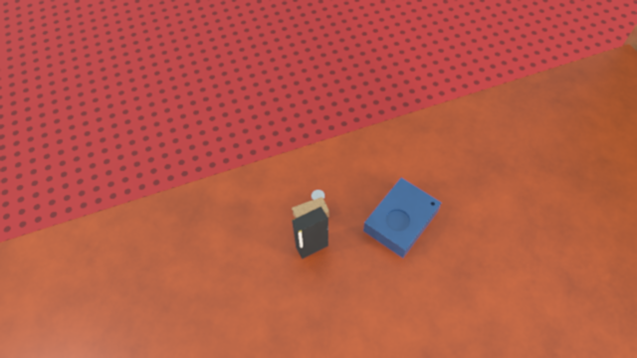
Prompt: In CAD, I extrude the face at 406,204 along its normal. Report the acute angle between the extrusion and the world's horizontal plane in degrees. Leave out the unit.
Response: 90

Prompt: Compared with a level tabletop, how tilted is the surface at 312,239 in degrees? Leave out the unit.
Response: 90

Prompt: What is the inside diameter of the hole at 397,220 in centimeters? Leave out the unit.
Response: 4.1

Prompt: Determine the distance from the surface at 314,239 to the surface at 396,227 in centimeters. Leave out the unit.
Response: 14.3

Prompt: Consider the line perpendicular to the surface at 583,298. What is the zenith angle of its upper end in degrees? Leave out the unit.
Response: 0

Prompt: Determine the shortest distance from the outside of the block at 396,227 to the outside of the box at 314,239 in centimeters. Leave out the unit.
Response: 6.6

